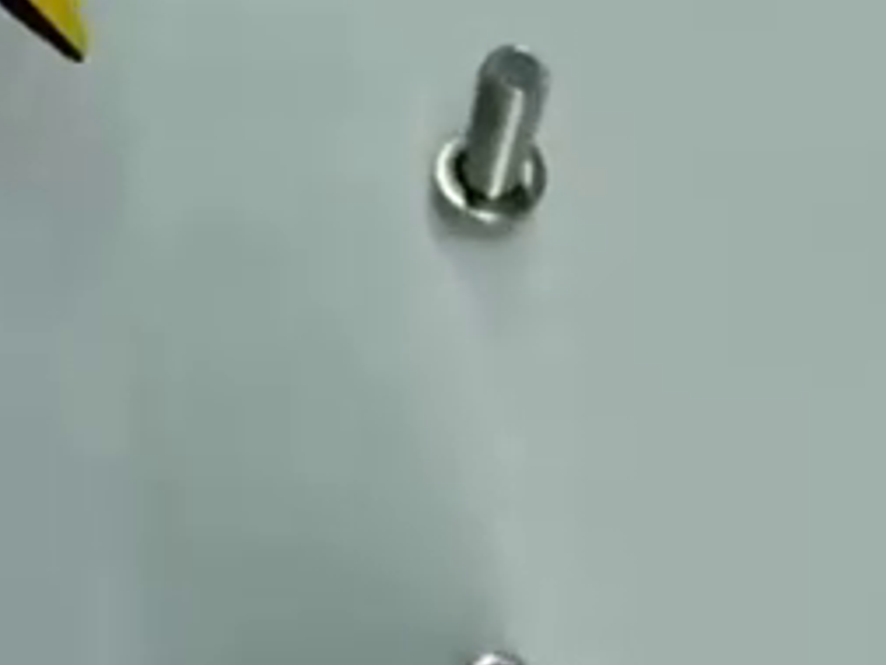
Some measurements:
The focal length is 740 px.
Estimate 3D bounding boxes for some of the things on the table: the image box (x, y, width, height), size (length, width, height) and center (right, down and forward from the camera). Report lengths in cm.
1. silver metal bolt: [434, 46, 116, 182]; [3.3, 2.5, 6.6]; [1.5, -5.3, 21.5] cm

